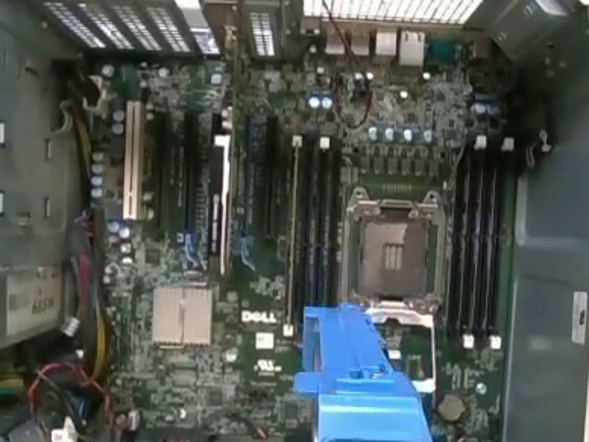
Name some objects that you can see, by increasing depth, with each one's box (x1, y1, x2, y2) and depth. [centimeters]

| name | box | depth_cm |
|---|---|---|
| green motherboard | [91, 41, 515, 442] | 44.5 |
| black RAM module | [288, 138, 314, 325] | 45.5 |
| black RAM module | [307, 137, 331, 305] | 45.7 |
| black RAM module | [320, 141, 342, 307] | 45.9 |
| black RAM module | [481, 161, 512, 337] | 45.9 |
| CPU socket | [340, 187, 446, 313] | 46.1 |
| black RAM module | [446, 146, 469, 336] | 46.2 |
| black RAM module | [465, 152, 489, 333] | 46.4 |

